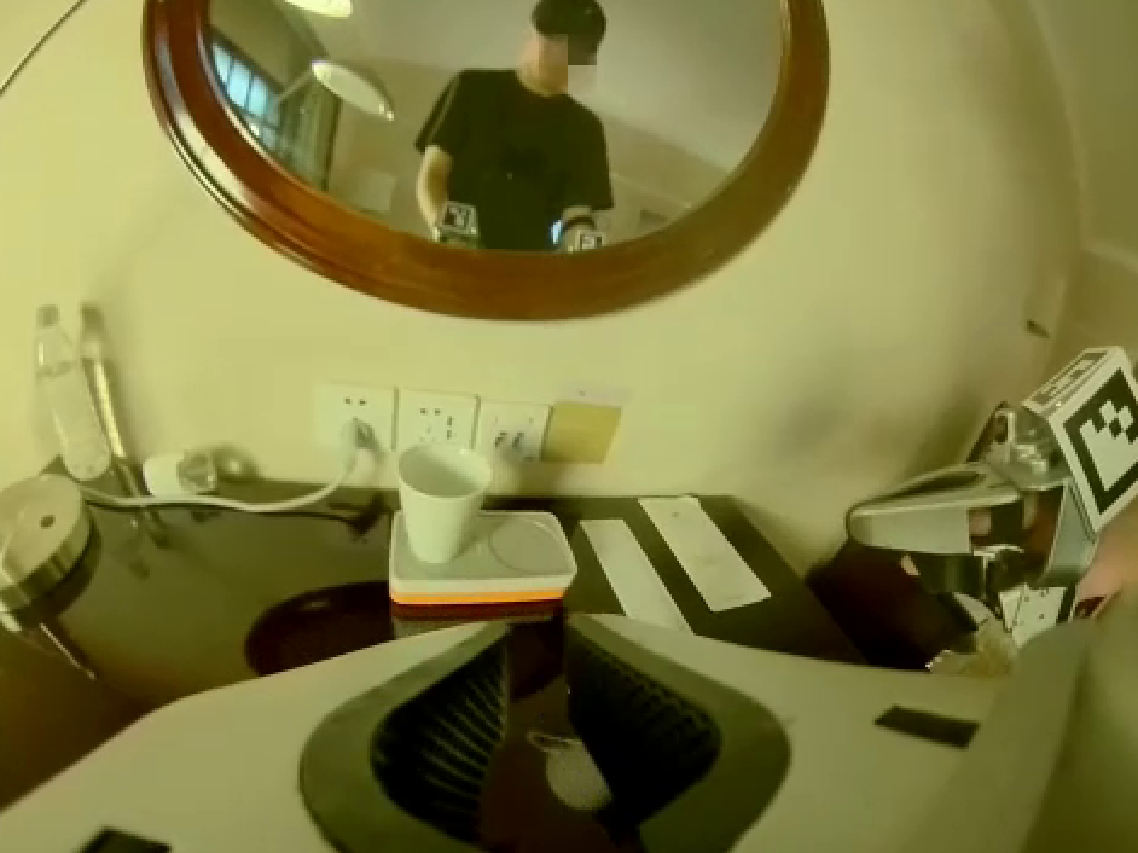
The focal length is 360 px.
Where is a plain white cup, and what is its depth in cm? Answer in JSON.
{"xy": [443, 479], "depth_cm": 34.6}
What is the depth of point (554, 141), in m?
0.30
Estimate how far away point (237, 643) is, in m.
0.24
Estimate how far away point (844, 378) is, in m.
0.58
